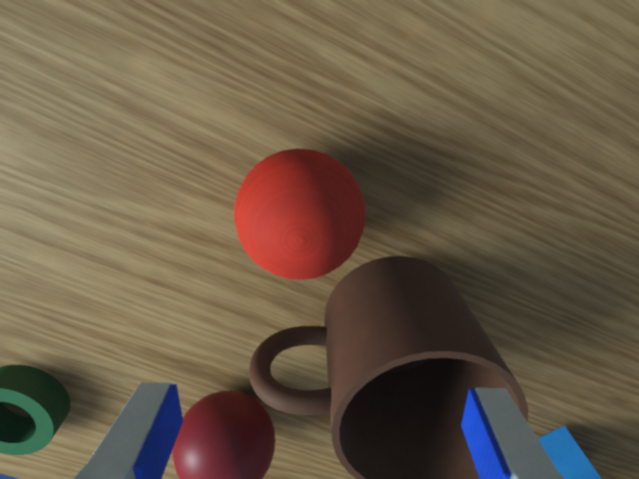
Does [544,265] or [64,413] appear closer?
[544,265]

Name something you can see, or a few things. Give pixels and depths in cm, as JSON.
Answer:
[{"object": "ball", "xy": [300, 214], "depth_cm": 15.6}, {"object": "mug", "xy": [406, 397], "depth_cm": 23.2}]

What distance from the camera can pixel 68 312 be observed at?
0.767 ft

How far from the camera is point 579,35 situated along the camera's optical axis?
18.4 centimetres

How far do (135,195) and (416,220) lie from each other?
0.142 m

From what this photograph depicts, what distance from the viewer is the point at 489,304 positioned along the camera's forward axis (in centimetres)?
23.9

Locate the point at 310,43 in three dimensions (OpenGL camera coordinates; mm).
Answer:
(-4, 85, -183)

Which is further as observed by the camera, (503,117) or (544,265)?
(544,265)

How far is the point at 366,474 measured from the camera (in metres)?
0.180

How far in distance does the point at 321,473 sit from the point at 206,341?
0.131 meters

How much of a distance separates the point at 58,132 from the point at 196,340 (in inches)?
5.06

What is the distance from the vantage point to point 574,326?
24.6 centimetres

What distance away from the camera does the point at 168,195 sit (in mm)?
208

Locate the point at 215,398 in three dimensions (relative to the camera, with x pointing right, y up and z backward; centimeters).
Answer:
(-5.8, -8.8, -23.2)

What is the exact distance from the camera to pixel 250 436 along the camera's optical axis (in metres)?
0.219

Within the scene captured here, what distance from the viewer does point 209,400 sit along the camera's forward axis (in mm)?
232

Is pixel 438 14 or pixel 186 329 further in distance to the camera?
pixel 186 329

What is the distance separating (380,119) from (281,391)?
13.0 centimetres
